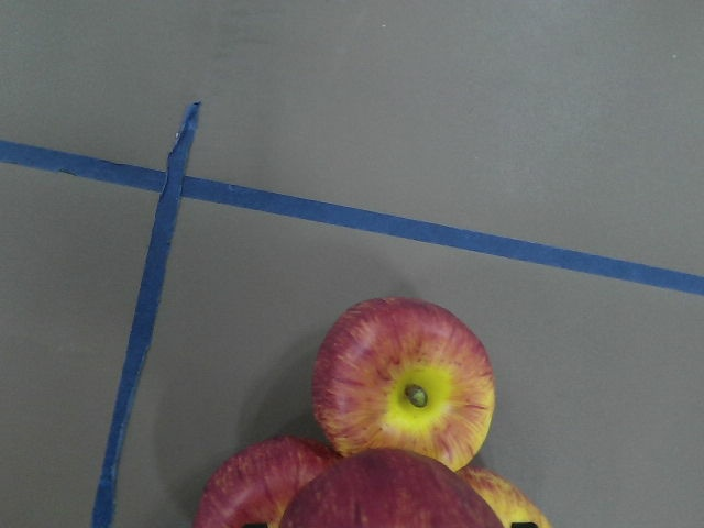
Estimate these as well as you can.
camera-to-base apple at 404,380 distance (metres): 0.183
measured depth of the held apple at 391,492 (metres): 0.137
spatial distance the held apple at 391,492 to the base apple at 404,380 (metres): 0.051
straight-line distance point 457,215 to point 7,127 (metres): 0.206
point 7,127 depth value (metres): 0.223
camera-to-point 239,365 distance (metres): 0.229
depth of point 58,28 (metres): 0.228
point 457,215 observed depth (metres): 0.245
